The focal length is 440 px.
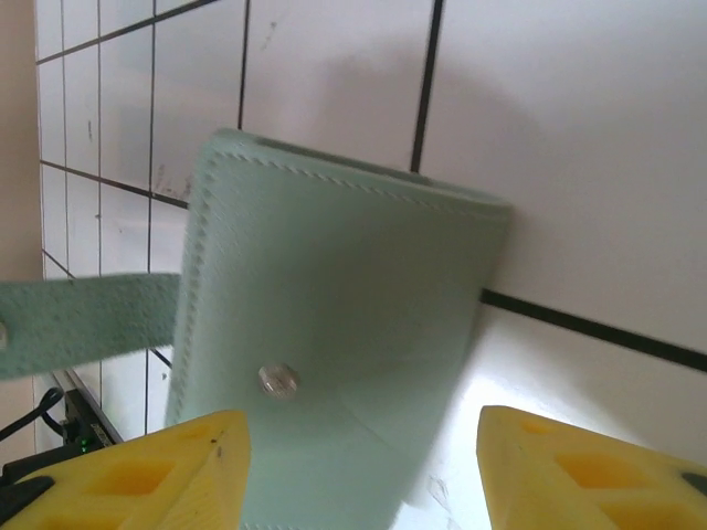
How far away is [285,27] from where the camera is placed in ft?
0.55

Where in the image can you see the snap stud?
(275,379)

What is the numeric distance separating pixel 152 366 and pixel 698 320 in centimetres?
28.9

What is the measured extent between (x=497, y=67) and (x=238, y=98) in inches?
4.87

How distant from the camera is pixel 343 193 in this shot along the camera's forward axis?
0.284ft

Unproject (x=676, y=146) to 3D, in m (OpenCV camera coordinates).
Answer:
(0.064, -0.025, 0.086)

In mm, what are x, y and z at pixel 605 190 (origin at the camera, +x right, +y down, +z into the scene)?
(56, -17, 95)

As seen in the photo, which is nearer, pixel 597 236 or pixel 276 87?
pixel 597 236

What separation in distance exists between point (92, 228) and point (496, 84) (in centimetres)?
35.5

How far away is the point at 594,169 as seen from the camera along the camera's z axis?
0.10 m

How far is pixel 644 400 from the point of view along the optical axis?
93mm

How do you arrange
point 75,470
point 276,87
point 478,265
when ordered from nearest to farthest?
point 75,470 → point 478,265 → point 276,87

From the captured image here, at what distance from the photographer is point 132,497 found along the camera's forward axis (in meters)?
0.06

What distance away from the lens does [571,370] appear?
0.10m

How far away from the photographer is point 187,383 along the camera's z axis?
98 mm

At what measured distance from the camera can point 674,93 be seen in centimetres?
8.5

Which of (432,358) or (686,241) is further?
(432,358)

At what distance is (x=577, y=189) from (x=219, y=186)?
7.8cm
